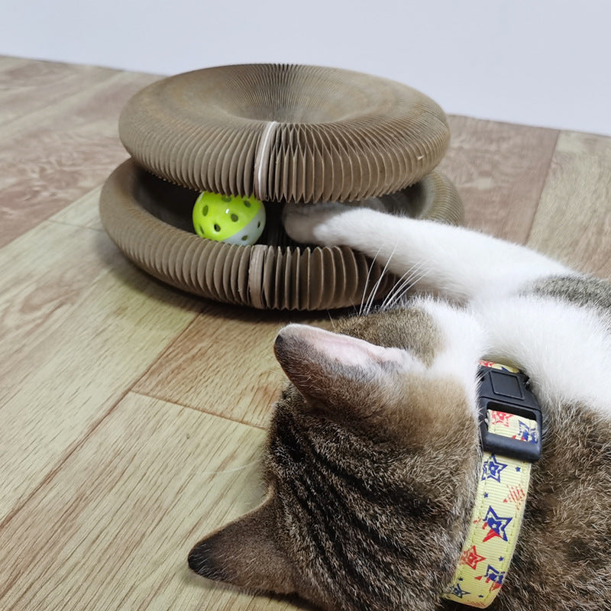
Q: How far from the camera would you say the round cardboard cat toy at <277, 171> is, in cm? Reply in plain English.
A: Along the camera's viewing axis, the round cardboard cat toy at <277, 171> is 61.7 cm out.
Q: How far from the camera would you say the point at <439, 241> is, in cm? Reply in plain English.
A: Along the camera's viewing axis, the point at <439, 241> is 61.6 cm out.
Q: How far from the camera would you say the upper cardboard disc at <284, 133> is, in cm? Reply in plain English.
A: Along the camera's viewing axis, the upper cardboard disc at <284, 133> is 62.7 cm out.
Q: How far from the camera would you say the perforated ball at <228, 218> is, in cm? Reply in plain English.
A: Along the camera's viewing axis, the perforated ball at <228, 218> is 65.0 cm out.
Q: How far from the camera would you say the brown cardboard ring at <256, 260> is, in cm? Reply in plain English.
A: Along the camera's viewing axis, the brown cardboard ring at <256, 260> is 62.9 cm out.
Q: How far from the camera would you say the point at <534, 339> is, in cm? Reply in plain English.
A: Along the camera's viewing axis, the point at <534, 339> is 51.6 cm out.
